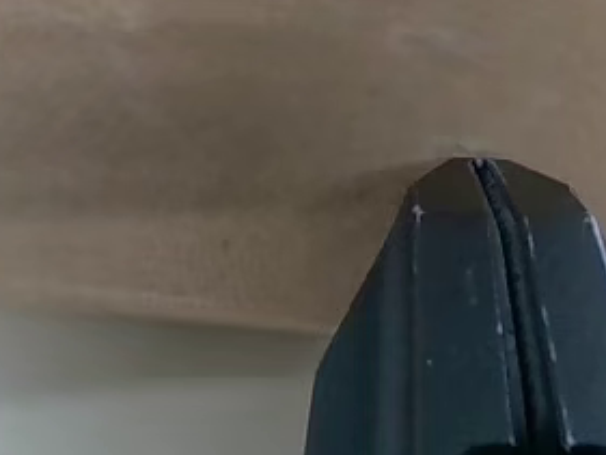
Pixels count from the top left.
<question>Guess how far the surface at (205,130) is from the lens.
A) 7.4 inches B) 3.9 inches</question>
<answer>B</answer>
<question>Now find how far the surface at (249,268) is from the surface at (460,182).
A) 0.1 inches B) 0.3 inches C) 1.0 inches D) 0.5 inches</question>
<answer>C</answer>
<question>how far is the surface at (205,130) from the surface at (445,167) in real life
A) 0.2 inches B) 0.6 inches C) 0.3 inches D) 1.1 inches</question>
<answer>D</answer>
